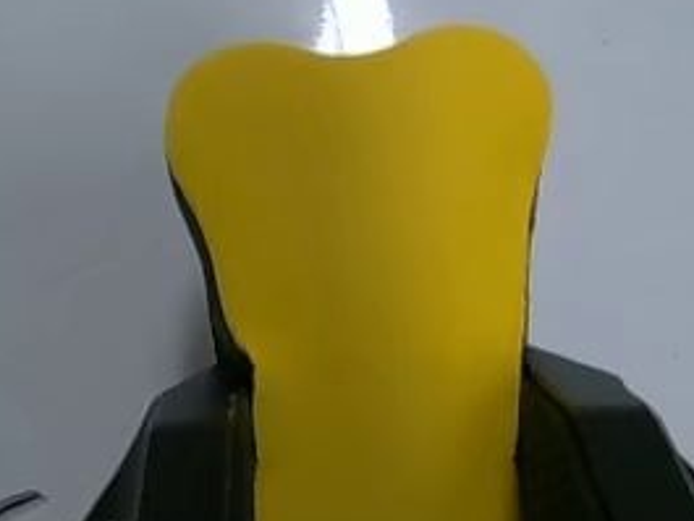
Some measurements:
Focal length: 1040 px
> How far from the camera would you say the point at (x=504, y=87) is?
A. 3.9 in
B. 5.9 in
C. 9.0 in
A. 3.9 in
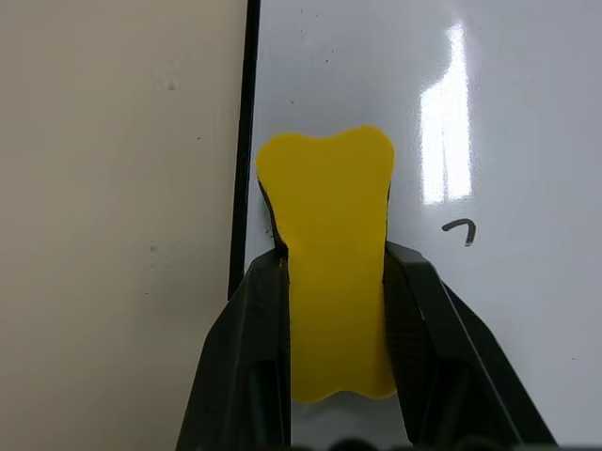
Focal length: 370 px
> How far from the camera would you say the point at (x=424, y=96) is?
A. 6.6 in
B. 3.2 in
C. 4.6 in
C. 4.6 in
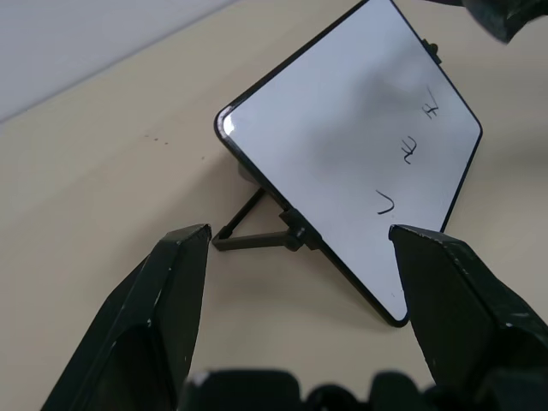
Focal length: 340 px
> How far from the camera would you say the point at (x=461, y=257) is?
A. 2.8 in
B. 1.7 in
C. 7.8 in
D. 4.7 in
A. 2.8 in
